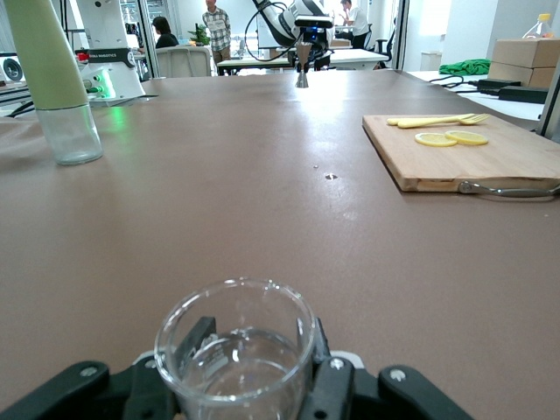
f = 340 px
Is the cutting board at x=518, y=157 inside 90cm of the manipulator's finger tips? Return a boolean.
true
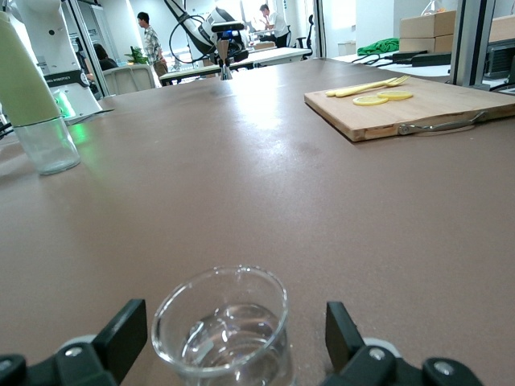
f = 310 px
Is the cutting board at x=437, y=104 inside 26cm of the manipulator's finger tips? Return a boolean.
false
